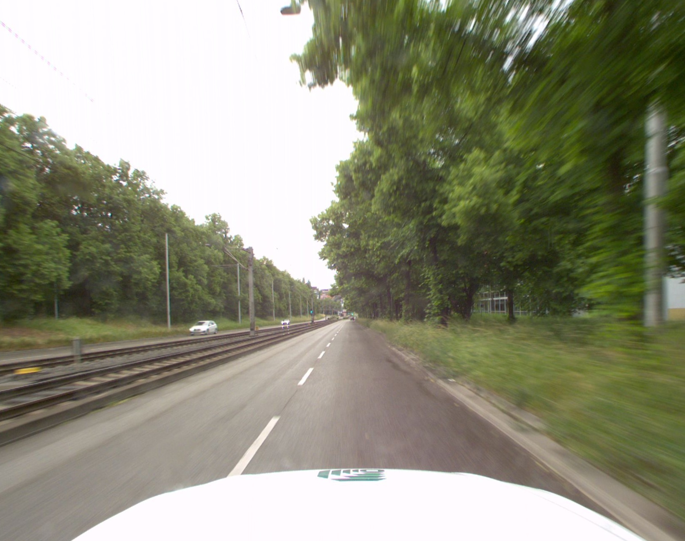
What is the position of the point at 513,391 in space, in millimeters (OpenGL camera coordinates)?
(2537, -1765, -5896)

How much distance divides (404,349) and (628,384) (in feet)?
41.4

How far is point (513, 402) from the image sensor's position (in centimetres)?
565

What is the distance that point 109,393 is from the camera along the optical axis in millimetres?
7253

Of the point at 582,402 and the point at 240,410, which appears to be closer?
the point at 582,402

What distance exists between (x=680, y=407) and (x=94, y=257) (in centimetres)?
4080

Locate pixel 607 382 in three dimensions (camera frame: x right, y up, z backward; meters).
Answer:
(2.99, -1.25, -4.50)

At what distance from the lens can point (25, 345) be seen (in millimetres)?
23581

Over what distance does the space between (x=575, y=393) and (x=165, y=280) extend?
48.0 meters

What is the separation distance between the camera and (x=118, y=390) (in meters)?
7.55

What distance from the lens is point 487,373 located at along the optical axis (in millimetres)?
7341

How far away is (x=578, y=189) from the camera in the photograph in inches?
198

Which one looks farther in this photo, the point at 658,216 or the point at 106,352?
the point at 106,352

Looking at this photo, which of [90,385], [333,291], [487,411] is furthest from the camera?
[333,291]

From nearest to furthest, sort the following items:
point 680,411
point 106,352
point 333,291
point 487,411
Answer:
1. point 680,411
2. point 487,411
3. point 106,352
4. point 333,291

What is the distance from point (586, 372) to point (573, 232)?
1378 cm

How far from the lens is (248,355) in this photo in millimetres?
16374

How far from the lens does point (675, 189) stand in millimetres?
9408

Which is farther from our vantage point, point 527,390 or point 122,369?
point 122,369

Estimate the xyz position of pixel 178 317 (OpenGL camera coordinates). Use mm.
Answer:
(-19550, -5674, -49008)

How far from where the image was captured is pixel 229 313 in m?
72.3

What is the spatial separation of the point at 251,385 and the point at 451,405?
4.58 metres

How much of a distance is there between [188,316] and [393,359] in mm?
43919
